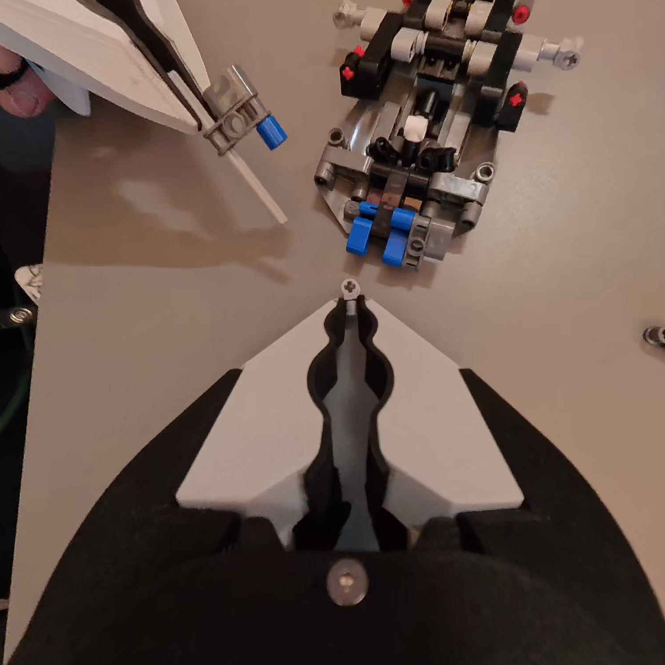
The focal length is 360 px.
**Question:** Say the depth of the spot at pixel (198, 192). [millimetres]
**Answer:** 183 mm

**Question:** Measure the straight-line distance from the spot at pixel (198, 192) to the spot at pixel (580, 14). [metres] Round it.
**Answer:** 0.19 m

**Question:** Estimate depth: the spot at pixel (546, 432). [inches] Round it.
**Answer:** 5 in

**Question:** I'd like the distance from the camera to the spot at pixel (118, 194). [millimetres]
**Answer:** 192 mm

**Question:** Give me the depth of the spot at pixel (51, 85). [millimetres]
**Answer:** 142 mm

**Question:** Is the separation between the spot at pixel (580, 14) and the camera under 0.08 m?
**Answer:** Nope

